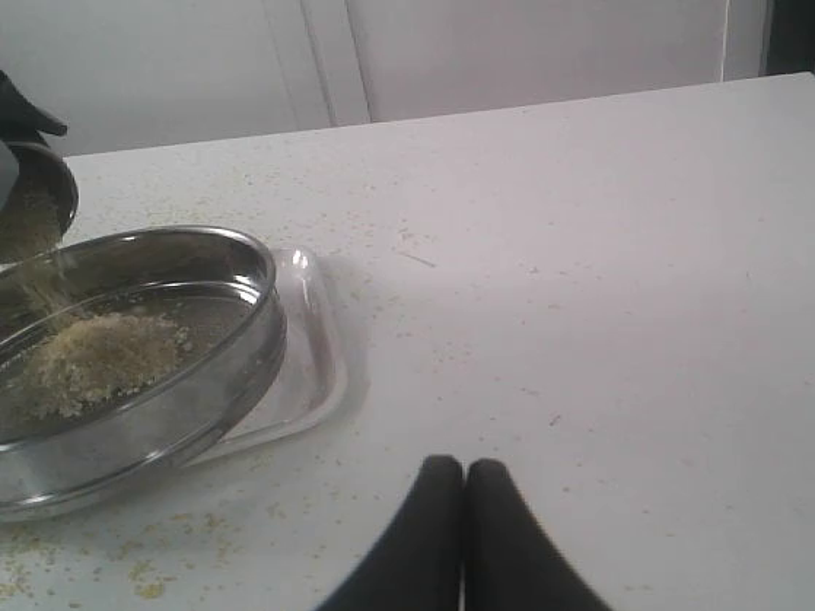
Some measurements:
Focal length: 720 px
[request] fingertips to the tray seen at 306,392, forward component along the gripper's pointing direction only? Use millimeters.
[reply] Roughly 254 millimeters.
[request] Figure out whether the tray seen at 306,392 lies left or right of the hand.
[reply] Left.
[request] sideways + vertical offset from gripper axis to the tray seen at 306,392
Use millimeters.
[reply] Left by 82 millimeters, down by 102 millimeters.
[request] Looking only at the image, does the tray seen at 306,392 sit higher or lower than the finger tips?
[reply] Higher.
